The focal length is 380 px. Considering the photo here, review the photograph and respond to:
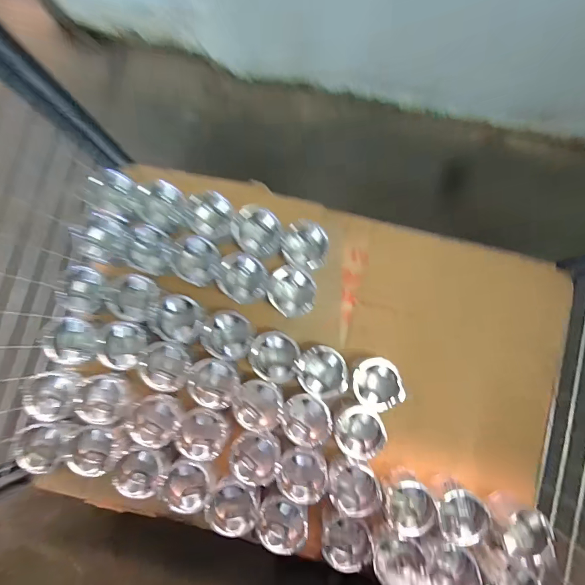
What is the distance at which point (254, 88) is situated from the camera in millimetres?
1052

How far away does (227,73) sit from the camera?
1.036m

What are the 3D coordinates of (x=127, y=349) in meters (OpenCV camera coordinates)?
(-0.319, 0.111, 0.730)

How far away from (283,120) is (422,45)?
41.2cm

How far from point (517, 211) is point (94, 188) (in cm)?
113.8

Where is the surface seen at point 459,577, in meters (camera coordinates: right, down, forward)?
(0.305, 0.521, 0.688)

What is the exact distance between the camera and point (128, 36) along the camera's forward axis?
1.053 metres

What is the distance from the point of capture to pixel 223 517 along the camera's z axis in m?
0.708

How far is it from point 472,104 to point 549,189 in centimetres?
32.1

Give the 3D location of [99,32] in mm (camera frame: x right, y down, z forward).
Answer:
(-532, -717, 1039)

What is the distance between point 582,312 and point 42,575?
1.420m

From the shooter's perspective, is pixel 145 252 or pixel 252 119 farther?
pixel 252 119

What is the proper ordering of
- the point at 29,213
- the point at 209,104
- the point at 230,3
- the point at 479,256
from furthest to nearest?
the point at 209,104
the point at 230,3
the point at 479,256
the point at 29,213

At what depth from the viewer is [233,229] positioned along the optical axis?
73.5 cm

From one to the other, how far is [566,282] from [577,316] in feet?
0.267

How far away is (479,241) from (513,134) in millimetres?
324

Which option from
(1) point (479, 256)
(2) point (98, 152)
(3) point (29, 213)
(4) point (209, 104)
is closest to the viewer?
(3) point (29, 213)

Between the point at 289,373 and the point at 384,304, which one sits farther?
the point at 384,304

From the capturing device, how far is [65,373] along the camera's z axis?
75.7 centimetres

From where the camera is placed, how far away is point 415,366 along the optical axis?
838mm

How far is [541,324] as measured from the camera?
80.2 cm

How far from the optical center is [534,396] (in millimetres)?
788
